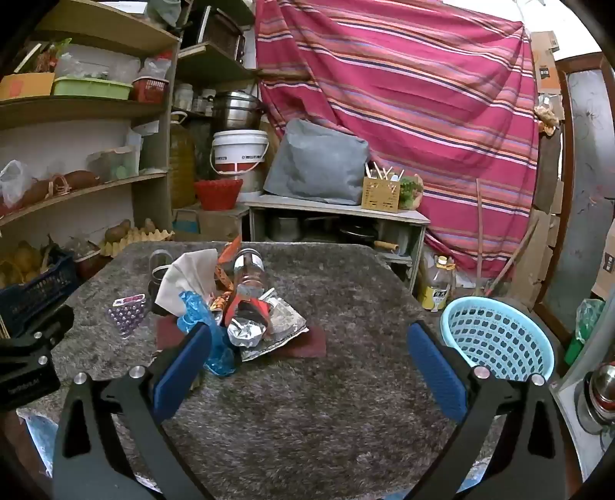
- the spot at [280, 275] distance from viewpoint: 483 millimetres.
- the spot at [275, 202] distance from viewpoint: 969 millimetres.
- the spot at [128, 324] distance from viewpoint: 279 millimetres.
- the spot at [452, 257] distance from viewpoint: 1292 millimetres.
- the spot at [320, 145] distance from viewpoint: 940 millimetres.
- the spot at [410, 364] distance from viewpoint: 257 millimetres.
